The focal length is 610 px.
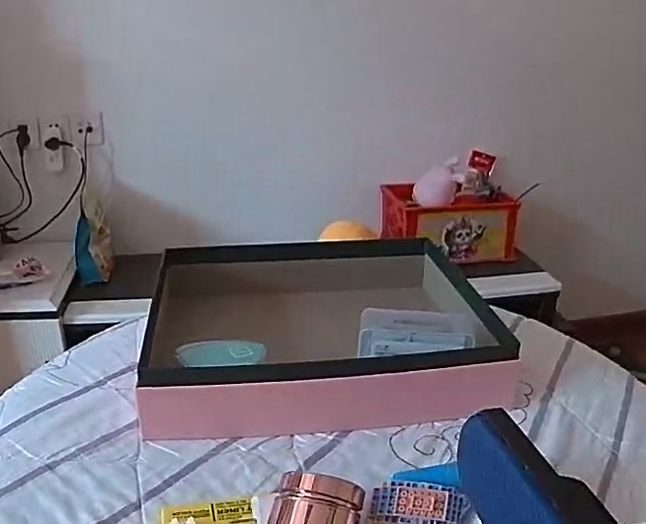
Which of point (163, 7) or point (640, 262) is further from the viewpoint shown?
point (640, 262)

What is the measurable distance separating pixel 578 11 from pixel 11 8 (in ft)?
5.285

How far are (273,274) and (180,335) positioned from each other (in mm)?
131

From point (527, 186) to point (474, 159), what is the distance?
22.7 cm

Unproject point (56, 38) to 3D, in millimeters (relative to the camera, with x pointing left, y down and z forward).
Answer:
(660, -572, 1364)

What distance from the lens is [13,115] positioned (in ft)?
4.607

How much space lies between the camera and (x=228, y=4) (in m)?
1.431

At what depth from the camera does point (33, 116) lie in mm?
1418

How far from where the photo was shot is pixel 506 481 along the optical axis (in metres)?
0.095

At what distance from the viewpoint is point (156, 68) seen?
57.00 inches

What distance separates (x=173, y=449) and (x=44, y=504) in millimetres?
102

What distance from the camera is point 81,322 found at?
1.253 m

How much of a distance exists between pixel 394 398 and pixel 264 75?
1.238 metres

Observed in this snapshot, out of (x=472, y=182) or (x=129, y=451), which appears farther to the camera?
(x=472, y=182)

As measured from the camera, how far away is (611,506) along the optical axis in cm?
34.8

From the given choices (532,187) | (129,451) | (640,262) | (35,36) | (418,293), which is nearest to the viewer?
(129,451)

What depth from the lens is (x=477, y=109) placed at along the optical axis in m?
1.659

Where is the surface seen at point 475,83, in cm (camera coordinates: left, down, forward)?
(-44.4, -49.2, 163.3)

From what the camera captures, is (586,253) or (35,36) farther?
(586,253)

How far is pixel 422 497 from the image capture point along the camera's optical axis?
300 millimetres

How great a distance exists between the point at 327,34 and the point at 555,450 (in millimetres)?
1325

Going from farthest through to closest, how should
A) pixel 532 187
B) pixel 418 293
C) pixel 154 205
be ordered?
pixel 532 187, pixel 154 205, pixel 418 293

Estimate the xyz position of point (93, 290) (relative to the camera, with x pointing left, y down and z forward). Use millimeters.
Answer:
(543, 71, 1373)
